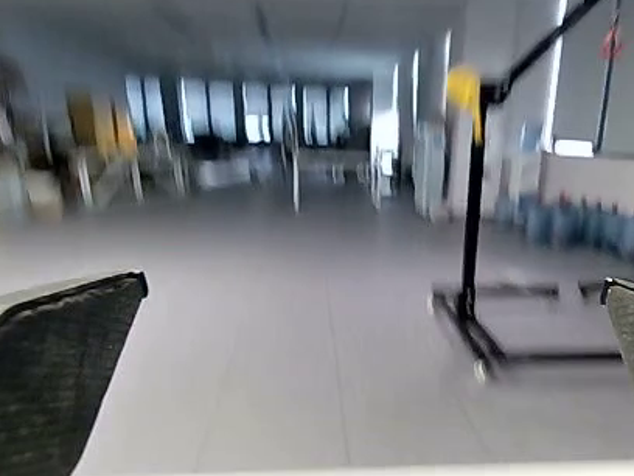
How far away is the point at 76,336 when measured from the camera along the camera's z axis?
80mm

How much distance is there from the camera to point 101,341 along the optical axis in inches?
3.41

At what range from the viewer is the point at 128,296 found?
9.5 centimetres

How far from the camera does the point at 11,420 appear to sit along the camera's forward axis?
0.213 ft

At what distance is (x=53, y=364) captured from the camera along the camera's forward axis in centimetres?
7.4

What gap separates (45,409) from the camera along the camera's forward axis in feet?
0.236

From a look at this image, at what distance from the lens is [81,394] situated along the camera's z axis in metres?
0.081

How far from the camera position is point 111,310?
89 mm
